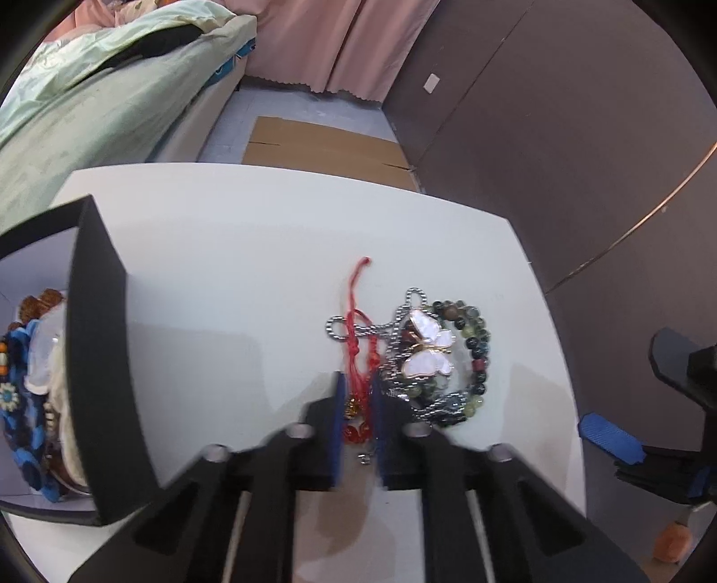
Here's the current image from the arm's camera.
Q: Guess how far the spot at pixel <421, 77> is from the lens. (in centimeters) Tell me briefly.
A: 96.3 cm from the camera.
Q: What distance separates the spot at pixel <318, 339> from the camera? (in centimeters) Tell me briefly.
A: Maybe 13.9 cm.
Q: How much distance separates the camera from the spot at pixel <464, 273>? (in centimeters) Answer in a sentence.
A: I'd estimate 20.1 cm.
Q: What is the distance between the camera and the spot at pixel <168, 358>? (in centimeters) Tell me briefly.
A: Estimated at 10.6 cm.
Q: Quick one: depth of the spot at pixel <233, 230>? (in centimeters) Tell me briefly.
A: Maybe 14.8 cm.
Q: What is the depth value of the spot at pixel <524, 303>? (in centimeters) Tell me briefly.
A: 21.4 cm.
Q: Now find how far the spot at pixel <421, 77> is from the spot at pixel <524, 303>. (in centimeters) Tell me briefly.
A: roughly 134.5 cm
